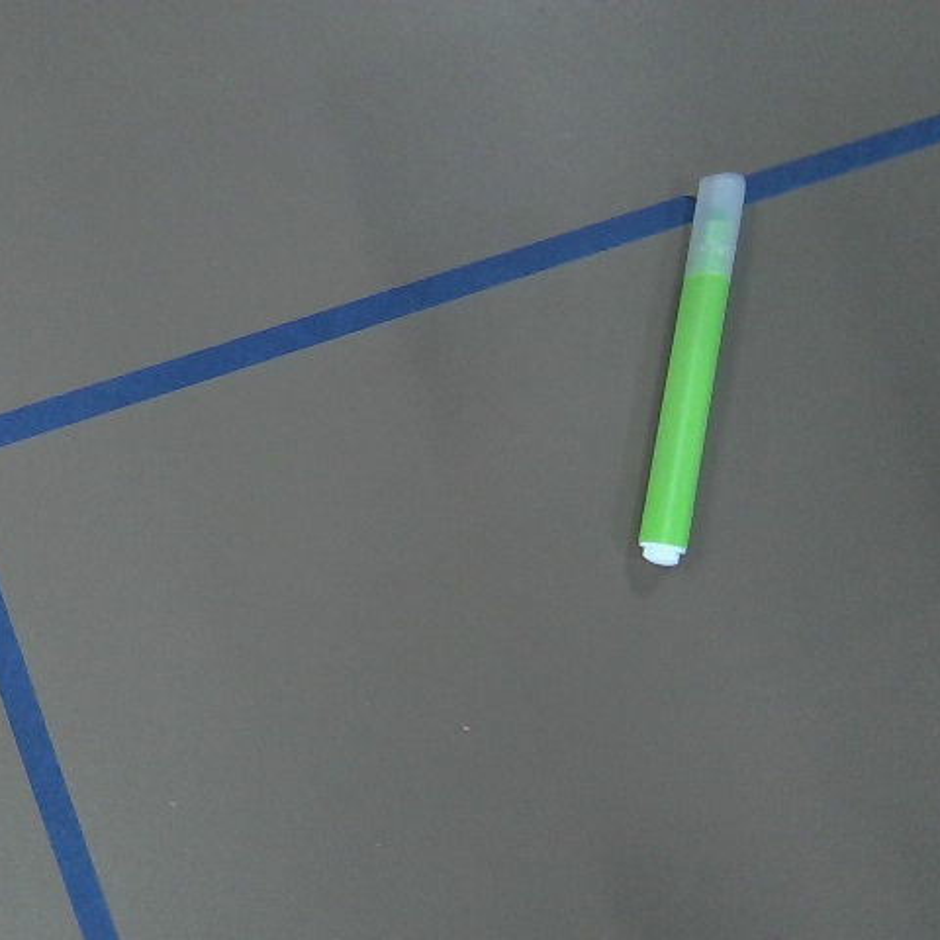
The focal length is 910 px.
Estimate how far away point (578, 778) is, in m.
0.31
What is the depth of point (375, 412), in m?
0.31
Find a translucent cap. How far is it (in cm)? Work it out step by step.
Pixel: (719, 200)
Opposite edges: (708, 272), (724, 173)
Span in pixels = sqrt((724 - 708)^2 + (272 - 173)^2) = 100 px
Real span ≈ 3.5 cm
Distance = focal length * real span / span in pixels = 910 * 3.5 / 100 = 31.9 cm
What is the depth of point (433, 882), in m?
0.30
